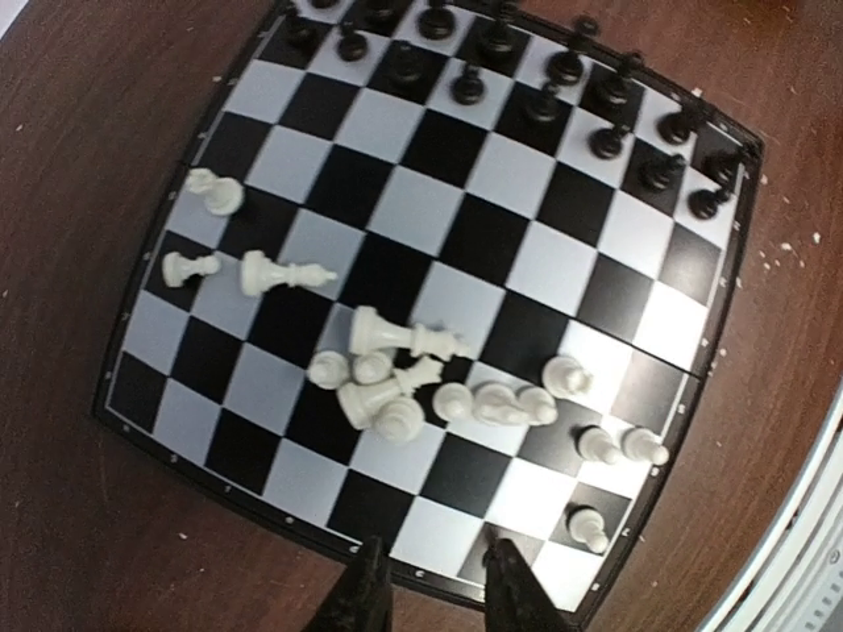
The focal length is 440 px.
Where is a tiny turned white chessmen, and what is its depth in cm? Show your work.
Position in the image: (373, 335)
Endpoints: (352, 329), (455, 336)
Apparent span = √((455 - 352)² + (336 - 329)²) = 103 px
Actual span ≈ 4.0 cm
Distance = focal length × actual span / apparent span = 440 × 4.0 / 103 = 17.1 cm
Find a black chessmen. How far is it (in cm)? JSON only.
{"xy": [466, 88], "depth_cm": 17.7}
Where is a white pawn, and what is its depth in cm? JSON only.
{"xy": [177, 269], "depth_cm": 17.2}
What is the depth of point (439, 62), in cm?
18.4
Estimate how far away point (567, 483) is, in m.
0.181
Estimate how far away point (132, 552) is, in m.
0.196
